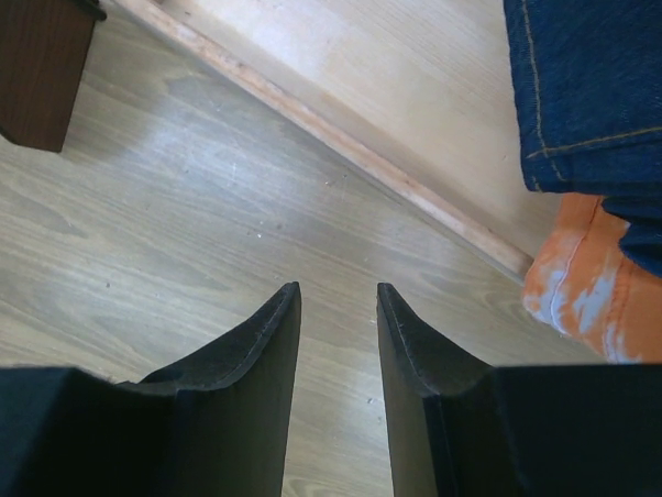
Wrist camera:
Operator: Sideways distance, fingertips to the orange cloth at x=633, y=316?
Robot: From here, 134 mm to the right.
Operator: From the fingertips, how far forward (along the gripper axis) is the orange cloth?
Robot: 16 mm more.
